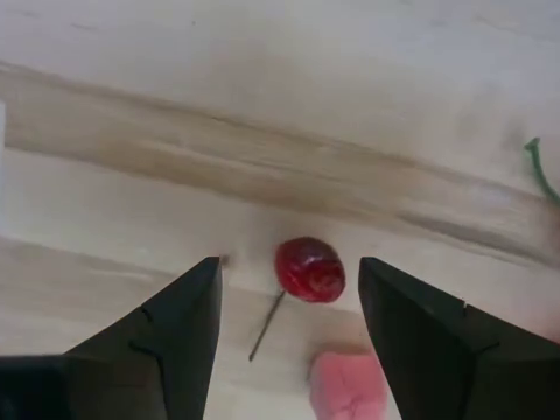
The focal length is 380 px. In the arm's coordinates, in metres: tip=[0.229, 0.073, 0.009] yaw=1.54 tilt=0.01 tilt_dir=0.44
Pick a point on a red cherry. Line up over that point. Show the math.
Red cherry: at (308, 266)
Going straight down, the gripper lands at: (297, 258)
Error right in the picture ≈ 0.003 m
Error up in the picture ≈ -0.002 m
Picture right, in the arm's axes = (cos(yaw), sin(yaw)) = (cos(1.54), sin(1.54)) = (0.031, 1.000)
Picture up, in the arm's axes = (-sin(yaw), cos(yaw)) = (-1.000, 0.031)
Move = error right × picture right + error up × picture up = 0.003 × (0.031, 1.000) + (-0.002) × (-1.000, 0.031) = (0.002, 0.003) m
New position = tip + move = (0.229, 0.073) + (0.002, 0.003) = (0.231, 0.076) m
Distance to move = √(0.002² + 0.003²) = 0.004 m
Already lined up (within 0.02 m)? 0.004 < 0.02, so yes
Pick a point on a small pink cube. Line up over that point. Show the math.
Small pink cube: at (348, 378)
Going straight down, the gripper lands at: (297, 258)
Error right in the picture ≈ 0.020 m
Error up in the picture ≈ -0.049 m
Picture right, in the arm's axes = (cos(yaw), sin(yaw)) = (cos(1.54), sin(1.54)) = (0.031, 1.000)
Picture up, in the arm's axes = (-sin(yaw), cos(yaw)) = (-1.000, 0.031)
Move = error right × picture right + error up × picture up = 0.020 × (0.031, 1.000) + (-0.049) × (-1.000, 0.031) = (0.050, 0.018) m
New position = tip + move = (0.229, 0.073) + (0.050, 0.018) = (0.279, 0.091) m
Distance to move = √(0.050² + 0.018²) = 0.053 m
Already lined up (within 0.02 m)? 0.053 ≥ 0.02, so no
